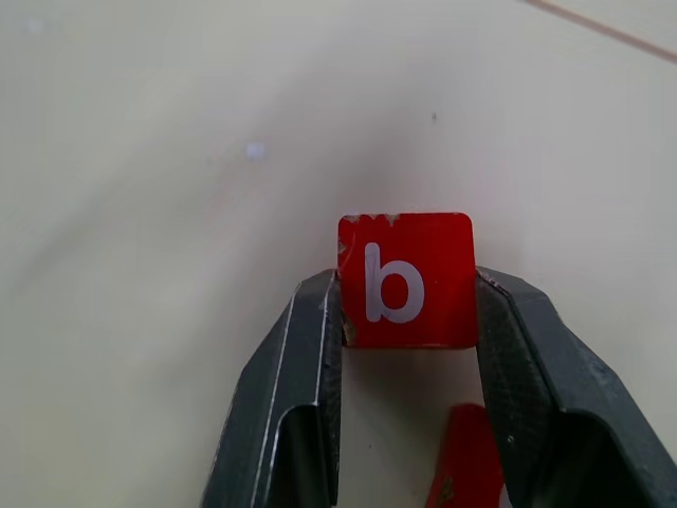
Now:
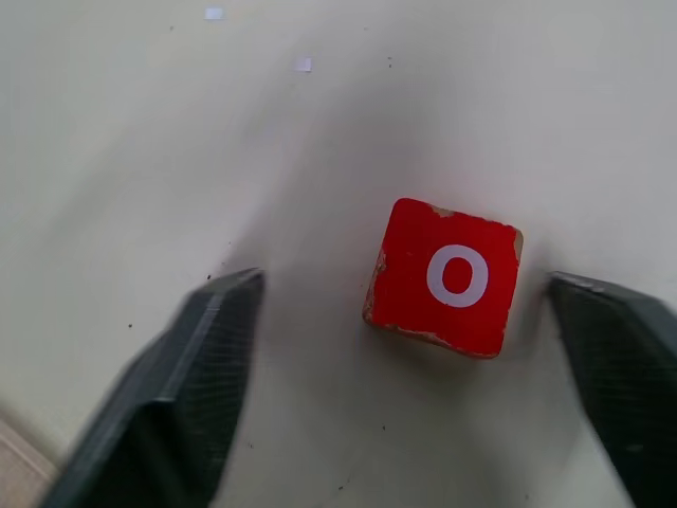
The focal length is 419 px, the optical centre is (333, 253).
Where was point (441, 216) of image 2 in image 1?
moved
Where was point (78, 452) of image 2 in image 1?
on the gripper
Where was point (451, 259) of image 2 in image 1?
moved
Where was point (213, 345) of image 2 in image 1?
on the gripper
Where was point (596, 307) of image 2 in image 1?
on the gripper
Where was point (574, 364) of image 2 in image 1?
on the gripper
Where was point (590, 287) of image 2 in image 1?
on the gripper
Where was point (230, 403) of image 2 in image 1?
on the gripper
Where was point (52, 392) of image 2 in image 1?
out of view
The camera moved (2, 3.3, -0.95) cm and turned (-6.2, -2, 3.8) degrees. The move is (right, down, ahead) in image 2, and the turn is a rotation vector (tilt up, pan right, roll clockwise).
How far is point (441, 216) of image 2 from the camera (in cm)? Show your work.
In image 1: it moved, so can't triangulate
Depth ≈ 9.6 cm
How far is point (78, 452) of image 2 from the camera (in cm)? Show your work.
In image 1: it moves with the camera, so can't triangulate
Depth ≈ 5.5 cm
